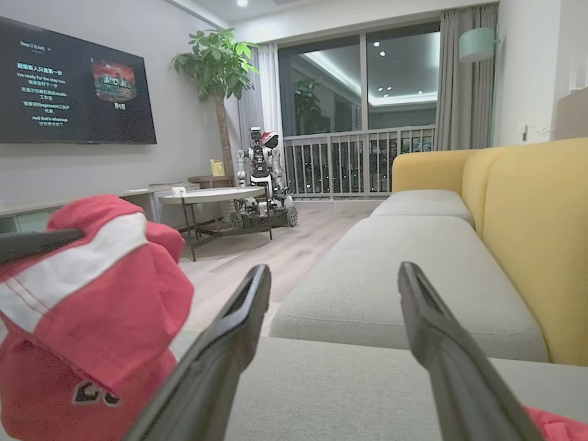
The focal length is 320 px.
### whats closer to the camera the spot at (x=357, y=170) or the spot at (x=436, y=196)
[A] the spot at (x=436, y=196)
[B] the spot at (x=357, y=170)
A

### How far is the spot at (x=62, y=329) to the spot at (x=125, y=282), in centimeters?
4 centimeters

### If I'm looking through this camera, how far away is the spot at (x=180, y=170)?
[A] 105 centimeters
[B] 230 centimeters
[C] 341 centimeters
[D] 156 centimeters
C

